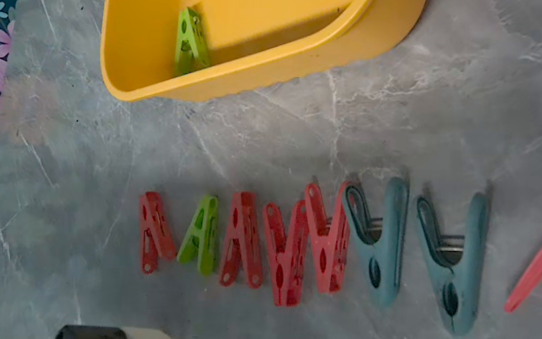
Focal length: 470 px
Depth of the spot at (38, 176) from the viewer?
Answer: 567 mm.
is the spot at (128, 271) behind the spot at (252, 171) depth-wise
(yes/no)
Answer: Yes.
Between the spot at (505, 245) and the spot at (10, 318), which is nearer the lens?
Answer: The spot at (505, 245).
